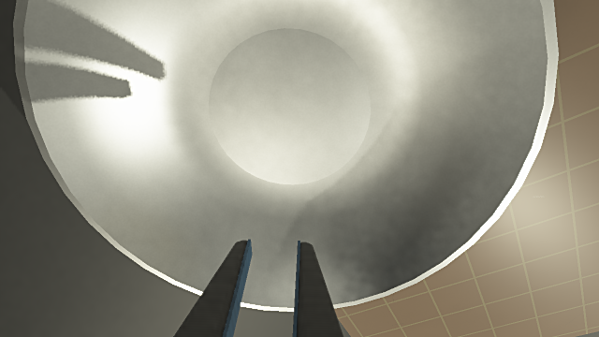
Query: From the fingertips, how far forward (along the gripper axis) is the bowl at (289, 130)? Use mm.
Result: 63mm
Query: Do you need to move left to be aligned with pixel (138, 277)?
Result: yep
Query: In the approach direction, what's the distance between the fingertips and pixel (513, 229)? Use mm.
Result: 68mm
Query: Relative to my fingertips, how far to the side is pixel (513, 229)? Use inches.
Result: right by 5.3in
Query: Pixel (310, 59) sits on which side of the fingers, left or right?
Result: right
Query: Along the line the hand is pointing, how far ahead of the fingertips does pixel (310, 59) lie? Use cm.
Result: 6.3cm
